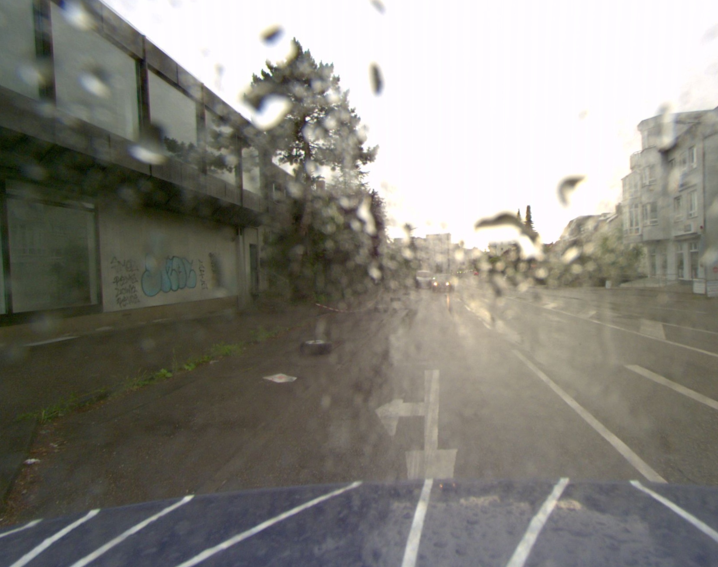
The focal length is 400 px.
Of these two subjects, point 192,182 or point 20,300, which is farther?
point 192,182

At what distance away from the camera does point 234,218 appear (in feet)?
52.3

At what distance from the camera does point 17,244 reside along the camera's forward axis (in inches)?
443

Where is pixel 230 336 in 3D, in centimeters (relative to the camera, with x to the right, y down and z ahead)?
(-312, 136, 1109)

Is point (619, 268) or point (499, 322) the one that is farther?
point (619, 268)

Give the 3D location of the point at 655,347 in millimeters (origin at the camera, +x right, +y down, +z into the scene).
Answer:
(6032, 1317, 7189)

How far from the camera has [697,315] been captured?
11.4 metres

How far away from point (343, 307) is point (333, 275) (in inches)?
324

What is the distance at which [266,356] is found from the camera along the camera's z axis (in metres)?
8.85

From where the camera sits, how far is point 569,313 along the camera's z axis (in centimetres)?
1394

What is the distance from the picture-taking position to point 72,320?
10503 millimetres

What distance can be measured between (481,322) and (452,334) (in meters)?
2.67

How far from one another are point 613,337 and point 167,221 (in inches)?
527

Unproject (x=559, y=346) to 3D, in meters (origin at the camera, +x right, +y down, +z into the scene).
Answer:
(4.39, 1.37, 8.06)

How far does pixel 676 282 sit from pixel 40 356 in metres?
31.4

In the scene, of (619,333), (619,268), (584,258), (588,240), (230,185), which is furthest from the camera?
(588,240)

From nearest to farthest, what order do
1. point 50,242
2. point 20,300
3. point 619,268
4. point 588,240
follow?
point 20,300
point 50,242
point 619,268
point 588,240

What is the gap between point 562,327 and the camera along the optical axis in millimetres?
10603

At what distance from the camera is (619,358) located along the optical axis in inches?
260

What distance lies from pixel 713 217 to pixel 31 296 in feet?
97.8

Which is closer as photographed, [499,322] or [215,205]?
[499,322]

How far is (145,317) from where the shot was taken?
1291 cm

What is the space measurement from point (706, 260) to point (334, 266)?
73.8 ft
